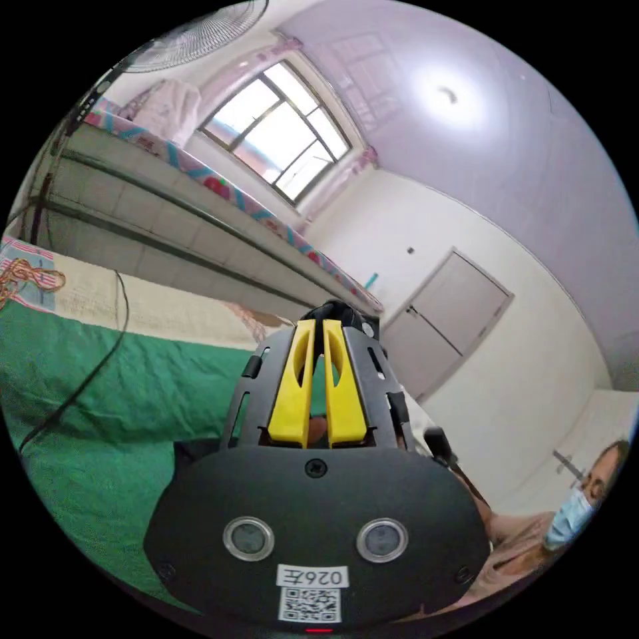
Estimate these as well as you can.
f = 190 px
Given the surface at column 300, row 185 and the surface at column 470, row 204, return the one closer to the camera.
the surface at column 470, row 204
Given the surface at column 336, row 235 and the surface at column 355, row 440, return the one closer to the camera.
the surface at column 355, row 440
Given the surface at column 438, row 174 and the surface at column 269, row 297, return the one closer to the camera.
the surface at column 269, row 297
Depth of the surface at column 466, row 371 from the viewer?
Depth: 2.01 m.
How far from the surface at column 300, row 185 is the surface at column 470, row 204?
About 3.07 m, straight-line.
